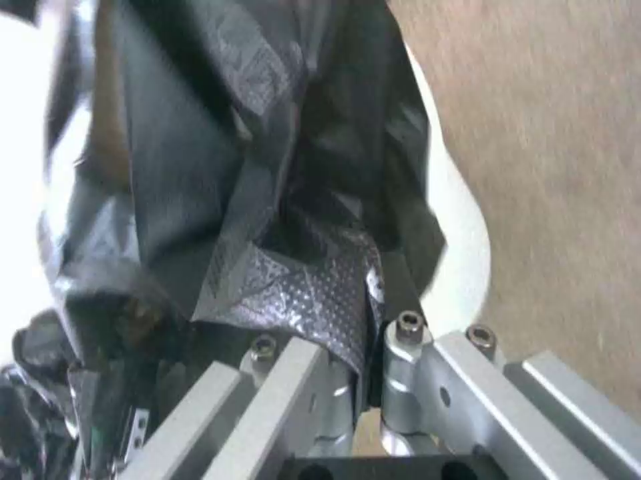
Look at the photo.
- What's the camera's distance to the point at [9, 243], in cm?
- 57.8 centimeters
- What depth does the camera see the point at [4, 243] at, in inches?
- 22.5 inches
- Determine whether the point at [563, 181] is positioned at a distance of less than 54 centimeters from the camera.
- yep
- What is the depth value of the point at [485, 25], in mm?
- 453 millimeters
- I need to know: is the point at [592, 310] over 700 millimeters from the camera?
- nope
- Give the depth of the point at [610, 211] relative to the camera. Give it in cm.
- 34.9 centimeters
